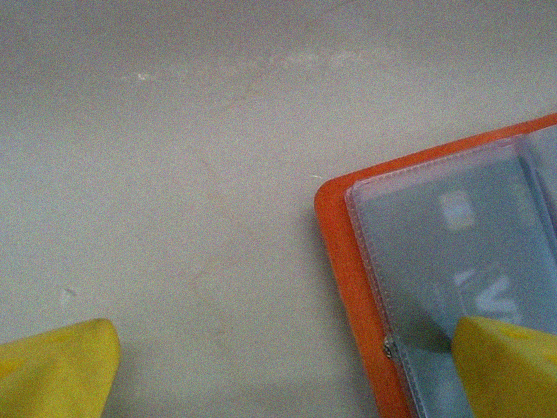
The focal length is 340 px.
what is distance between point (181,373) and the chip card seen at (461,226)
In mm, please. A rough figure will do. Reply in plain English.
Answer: Straight-line distance, point (181,373) to the chip card seen at (461,226): 98 mm.
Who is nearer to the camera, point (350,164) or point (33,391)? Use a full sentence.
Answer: Weighing point (350,164) against point (33,391) for camera distance, the nearer is point (33,391).
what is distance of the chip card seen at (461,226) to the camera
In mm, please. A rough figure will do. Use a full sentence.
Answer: Relative to the camera, the chip card seen at (461,226) sits at a depth of 103 mm.
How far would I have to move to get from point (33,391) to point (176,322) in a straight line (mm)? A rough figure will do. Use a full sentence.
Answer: Point (33,391) and point (176,322) are 46 mm apart.
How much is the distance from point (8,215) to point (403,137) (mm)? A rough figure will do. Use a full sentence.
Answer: Taking depth into account, point (8,215) and point (403,137) are 133 mm apart.
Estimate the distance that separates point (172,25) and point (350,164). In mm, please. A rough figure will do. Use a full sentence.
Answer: As the crow flies, point (172,25) to point (350,164) is 77 mm.
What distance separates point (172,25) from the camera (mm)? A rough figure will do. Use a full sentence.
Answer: Point (172,25) is at a depth of 117 mm.
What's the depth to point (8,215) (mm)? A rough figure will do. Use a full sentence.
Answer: From the lens, point (8,215) is about 110 mm away.
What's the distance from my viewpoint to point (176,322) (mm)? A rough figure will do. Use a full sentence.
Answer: Point (176,322) appears at a camera distance of 108 mm.
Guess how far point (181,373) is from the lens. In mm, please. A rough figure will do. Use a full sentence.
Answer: The z-distance from the camera to point (181,373) is 107 mm.
